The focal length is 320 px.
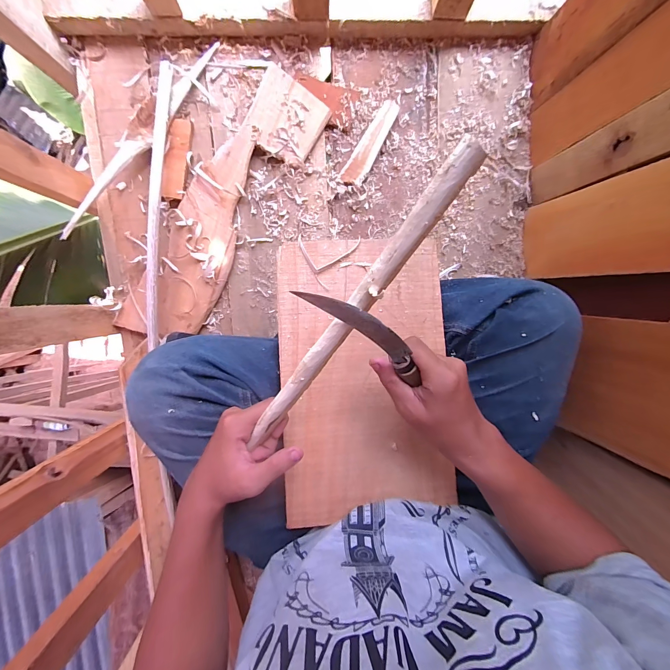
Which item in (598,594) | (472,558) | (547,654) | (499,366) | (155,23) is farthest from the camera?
(155,23)

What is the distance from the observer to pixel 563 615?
0.770 ft

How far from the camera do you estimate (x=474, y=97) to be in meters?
0.518

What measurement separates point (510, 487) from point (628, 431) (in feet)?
0.683

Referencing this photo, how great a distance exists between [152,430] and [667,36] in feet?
2.141

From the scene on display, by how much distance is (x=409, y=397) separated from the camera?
0.940 ft

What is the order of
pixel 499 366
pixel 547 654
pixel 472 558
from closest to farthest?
pixel 547 654, pixel 472 558, pixel 499 366

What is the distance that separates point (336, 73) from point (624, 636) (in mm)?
711

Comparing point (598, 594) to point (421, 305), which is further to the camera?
point (421, 305)

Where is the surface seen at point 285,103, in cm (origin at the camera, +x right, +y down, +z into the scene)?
(-7.5, -35.0, 49.0)

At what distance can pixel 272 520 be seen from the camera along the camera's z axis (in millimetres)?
395

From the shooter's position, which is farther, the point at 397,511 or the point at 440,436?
the point at 397,511

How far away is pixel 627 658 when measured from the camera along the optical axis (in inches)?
7.75

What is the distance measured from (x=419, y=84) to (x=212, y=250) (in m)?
0.427

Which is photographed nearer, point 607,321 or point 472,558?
point 472,558

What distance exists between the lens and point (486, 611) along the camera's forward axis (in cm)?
24.6

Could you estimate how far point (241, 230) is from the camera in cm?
53.3

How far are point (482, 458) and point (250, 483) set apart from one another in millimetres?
210

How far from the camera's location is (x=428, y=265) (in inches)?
15.71

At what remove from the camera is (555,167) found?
0.471 m

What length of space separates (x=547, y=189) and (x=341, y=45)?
394 mm

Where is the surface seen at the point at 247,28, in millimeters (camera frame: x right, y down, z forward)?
(-129, -450, 474)

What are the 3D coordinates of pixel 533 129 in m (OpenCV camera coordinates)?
(0.319, -0.330, 0.519)
